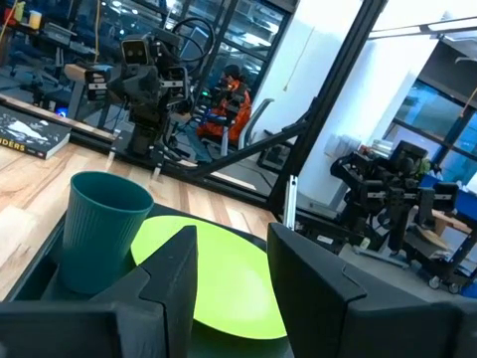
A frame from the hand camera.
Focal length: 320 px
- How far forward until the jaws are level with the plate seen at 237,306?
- 0.225 m.
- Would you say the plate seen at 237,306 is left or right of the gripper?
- Right.
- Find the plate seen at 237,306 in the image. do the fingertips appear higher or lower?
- Higher.
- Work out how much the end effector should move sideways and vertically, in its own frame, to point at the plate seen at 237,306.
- Right: 0.033 m / down: 0.225 m.
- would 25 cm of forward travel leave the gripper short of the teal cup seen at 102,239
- No.
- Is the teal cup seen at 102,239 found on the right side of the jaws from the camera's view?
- No.
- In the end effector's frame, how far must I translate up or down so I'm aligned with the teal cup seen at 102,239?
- Down: 0.091 m.
